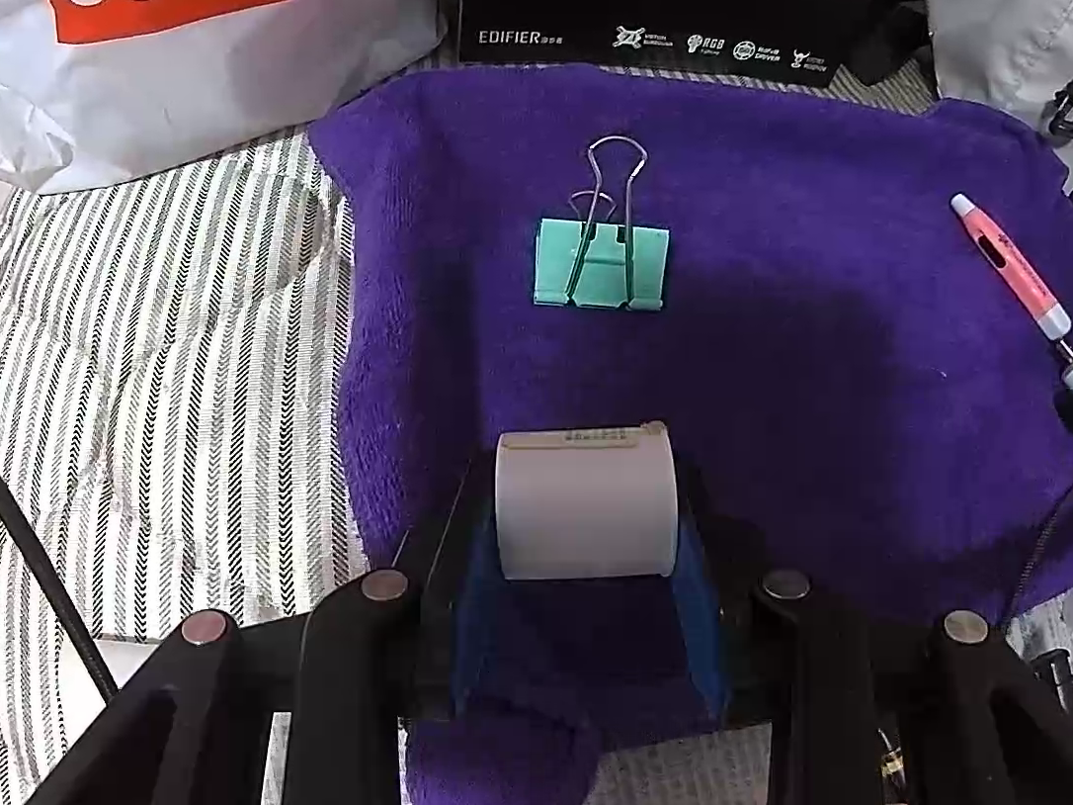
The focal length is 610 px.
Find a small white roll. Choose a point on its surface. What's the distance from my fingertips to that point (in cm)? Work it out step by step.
Where the fingertips would meet: at (580, 472), depth ~ 13.1 cm
Small white roll: at (583, 504), depth ~ 9.6 cm
Forward = object depth - fingertip depth = 9.6 - 13.1 = -3.5 cm
Right of the fingertips ~ 0.0 cm
Down from the fingertips ~ -0.4 cm
Total distance = sqrt(forward**2 + right**2 + down**2) = sqrt((-3.5)**2 + 0.0**2 + (-0.4)**2) = 3.5 cm
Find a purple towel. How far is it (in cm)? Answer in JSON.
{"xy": [858, 389], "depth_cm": 19.5}
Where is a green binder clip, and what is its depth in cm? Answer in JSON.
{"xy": [589, 264], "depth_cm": 19.0}
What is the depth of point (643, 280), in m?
0.194
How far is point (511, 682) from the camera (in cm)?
10.1
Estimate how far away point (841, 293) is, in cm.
21.9
